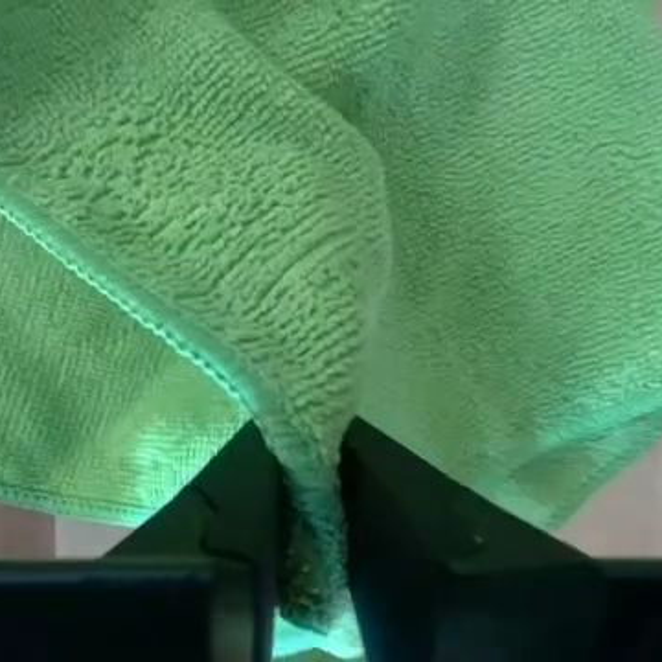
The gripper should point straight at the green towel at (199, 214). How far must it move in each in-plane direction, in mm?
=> left 20, then up 40
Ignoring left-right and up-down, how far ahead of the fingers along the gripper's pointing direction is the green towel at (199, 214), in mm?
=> 9
